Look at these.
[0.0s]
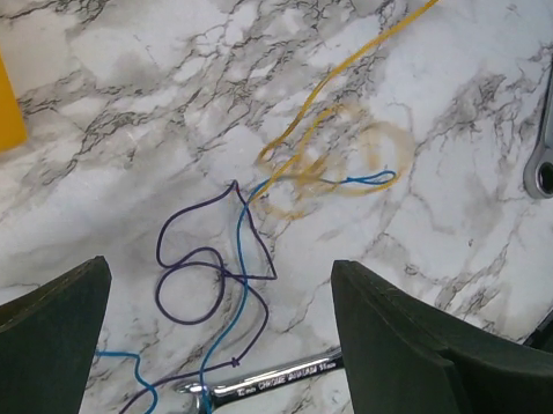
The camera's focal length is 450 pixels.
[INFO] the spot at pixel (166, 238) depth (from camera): 252 millimetres
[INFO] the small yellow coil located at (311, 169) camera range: 304 millimetres
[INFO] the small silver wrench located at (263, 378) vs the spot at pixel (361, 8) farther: the spot at pixel (361, 8)
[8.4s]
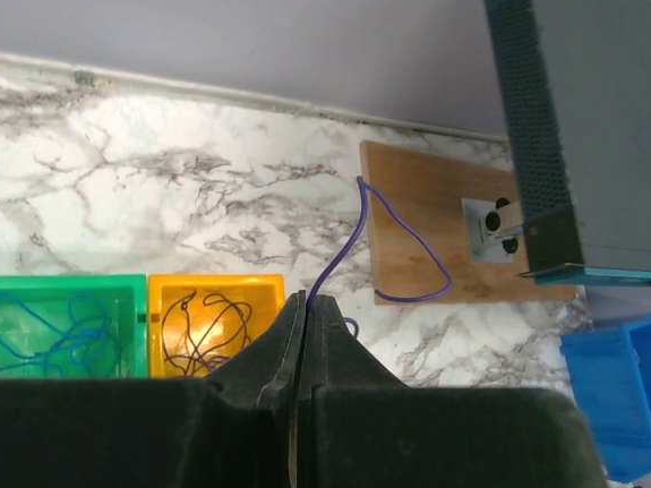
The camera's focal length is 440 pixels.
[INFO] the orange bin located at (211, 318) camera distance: 444 millimetres
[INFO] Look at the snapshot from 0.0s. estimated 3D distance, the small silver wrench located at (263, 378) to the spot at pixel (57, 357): 191 millimetres
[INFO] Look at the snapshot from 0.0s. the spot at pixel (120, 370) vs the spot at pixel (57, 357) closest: the spot at pixel (57, 357)
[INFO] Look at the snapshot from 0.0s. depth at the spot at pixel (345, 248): 314 millimetres
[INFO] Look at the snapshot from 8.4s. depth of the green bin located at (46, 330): 372 millimetres
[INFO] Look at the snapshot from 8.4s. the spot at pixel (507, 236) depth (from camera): 632 millimetres
